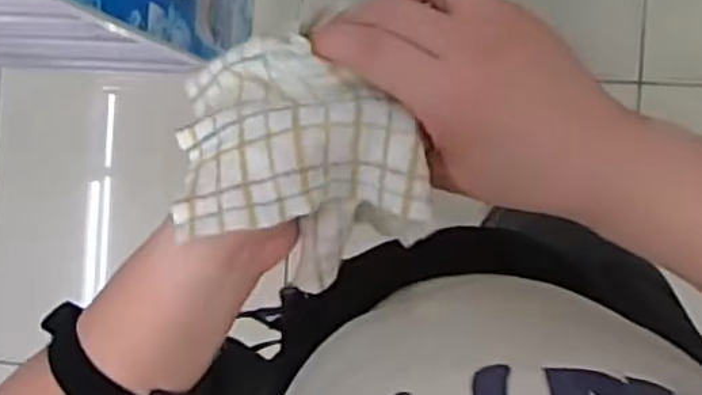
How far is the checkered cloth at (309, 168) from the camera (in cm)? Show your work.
Endpoints: (171, 207), (430, 207)
Actual size ≈ 12.3 cm
Size in pixels = 430 − 171 = 259 px
Focal length ≈ 810 px
Distance = focal length × actual size ÷ size in pixels = 810 × 12.3 ÷ 259 = 38.5 cm
